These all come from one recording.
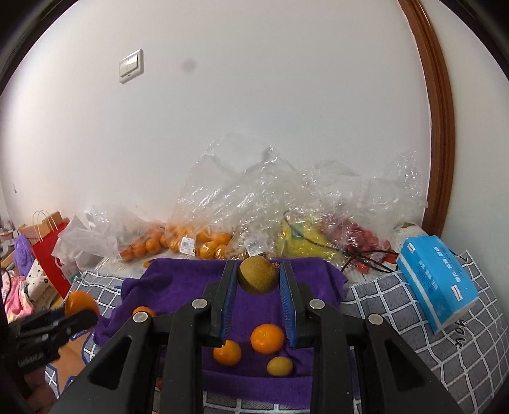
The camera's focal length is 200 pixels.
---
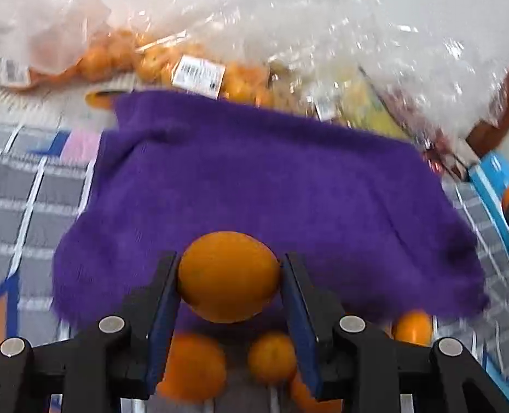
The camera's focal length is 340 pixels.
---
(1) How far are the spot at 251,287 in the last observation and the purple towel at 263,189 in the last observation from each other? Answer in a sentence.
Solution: The estimated distance from the purple towel at 263,189 in the last observation to the spot at 251,287 in the last observation is 205 millimeters.
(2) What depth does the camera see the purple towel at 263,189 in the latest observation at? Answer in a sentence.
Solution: The distance between the lens and the purple towel at 263,189 in the latest observation is 305 millimeters.
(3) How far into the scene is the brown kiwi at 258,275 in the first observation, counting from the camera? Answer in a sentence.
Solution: The brown kiwi at 258,275 in the first observation lies at roughly 107 millimeters from the camera.
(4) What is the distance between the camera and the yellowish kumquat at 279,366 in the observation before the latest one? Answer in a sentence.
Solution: From the lens, the yellowish kumquat at 279,366 in the observation before the latest one is about 169 millimeters away.
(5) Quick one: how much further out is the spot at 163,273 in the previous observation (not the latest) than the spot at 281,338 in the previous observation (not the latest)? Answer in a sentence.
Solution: The additional distance from the camera to the spot at 163,273 in the previous observation (not the latest), beyond the spot at 281,338 in the previous observation (not the latest), is 145 millimeters.
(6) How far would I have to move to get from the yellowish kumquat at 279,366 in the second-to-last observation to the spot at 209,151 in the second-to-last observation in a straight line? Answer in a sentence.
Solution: From the yellowish kumquat at 279,366 in the second-to-last observation to the spot at 209,151 in the second-to-last observation it is 353 millimeters.
